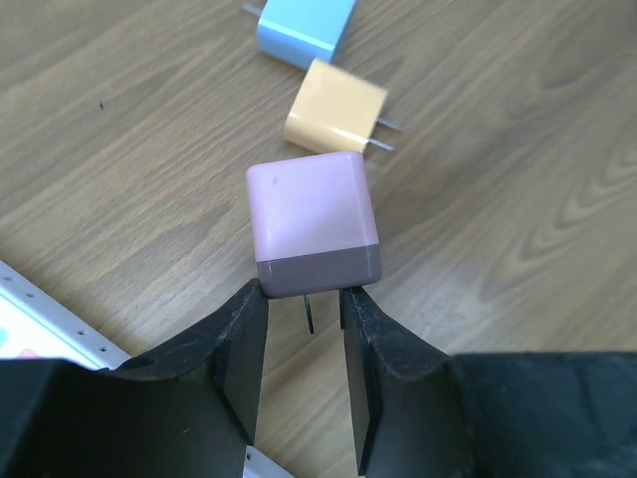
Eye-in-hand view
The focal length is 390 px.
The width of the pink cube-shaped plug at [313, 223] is 3.8cm.
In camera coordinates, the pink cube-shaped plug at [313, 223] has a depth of 12.1cm.
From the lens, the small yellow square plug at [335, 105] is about 19.4cm away.
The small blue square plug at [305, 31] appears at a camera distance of 19.8cm.
